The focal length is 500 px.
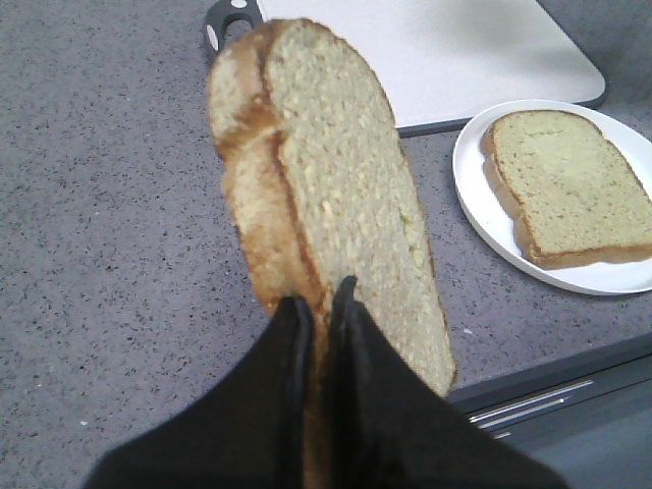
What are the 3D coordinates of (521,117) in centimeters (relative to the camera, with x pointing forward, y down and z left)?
(40.8, -8.5, -15.8)

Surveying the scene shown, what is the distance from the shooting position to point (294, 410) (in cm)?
8.3

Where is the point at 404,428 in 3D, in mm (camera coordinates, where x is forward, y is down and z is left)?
(66, 27, -10)

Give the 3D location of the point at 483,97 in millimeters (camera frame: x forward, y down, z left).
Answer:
(443, -110, -138)

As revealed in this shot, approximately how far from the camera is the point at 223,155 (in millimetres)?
113

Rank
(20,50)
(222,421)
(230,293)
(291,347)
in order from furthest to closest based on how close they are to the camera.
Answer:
(20,50), (230,293), (291,347), (222,421)

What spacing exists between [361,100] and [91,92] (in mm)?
336

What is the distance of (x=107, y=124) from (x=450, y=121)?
0.909 feet

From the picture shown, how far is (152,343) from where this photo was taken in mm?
296

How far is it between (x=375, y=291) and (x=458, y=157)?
269 millimetres

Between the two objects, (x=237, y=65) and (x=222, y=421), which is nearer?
(x=222, y=421)

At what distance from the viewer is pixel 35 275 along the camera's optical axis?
314mm

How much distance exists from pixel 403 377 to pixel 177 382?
233 mm

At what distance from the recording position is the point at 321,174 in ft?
0.397

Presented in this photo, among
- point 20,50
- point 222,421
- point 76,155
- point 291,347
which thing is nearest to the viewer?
point 222,421

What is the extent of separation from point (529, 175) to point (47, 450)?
348 mm

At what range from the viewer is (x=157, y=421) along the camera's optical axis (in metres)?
0.271

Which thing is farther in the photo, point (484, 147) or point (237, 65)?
point (484, 147)

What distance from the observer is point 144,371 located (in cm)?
28.6

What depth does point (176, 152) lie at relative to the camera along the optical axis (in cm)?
38.3

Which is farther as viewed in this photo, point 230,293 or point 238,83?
point 230,293

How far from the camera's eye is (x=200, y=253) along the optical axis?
334 millimetres

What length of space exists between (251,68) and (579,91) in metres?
0.435
